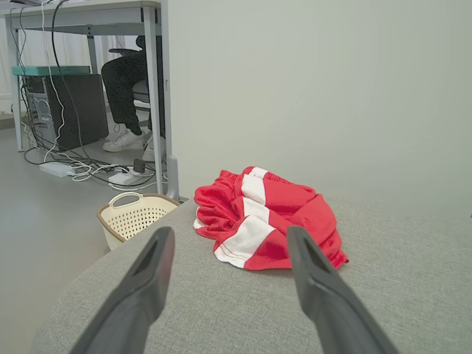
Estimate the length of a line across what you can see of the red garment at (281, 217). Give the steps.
Physical size ≈ 18.1 cm
Edges: (196, 219), (334, 217)
Size in the image = √((334 − 196)² + (219 − 217)²) = 138 px
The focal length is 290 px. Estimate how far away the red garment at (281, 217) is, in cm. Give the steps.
Depth = focal length × physical size ÷ size in the image = 290 × 18.1 ÷ 138 = 38.0 cm
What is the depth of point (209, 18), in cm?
83.0
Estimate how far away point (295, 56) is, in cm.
77.7
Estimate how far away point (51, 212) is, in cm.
122.0
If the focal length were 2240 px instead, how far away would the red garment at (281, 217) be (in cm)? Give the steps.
Depth = focal length × physical size ÷ size in the image = 2240 × 18.1 ÷ 138 = 293.8 cm
